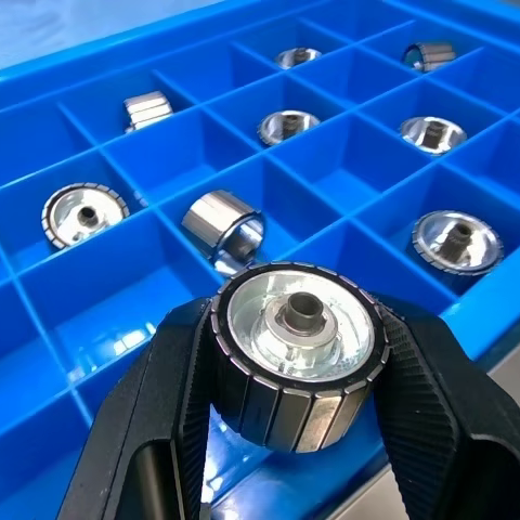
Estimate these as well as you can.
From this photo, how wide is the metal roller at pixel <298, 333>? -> 32mm
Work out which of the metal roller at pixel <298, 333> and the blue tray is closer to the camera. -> The metal roller
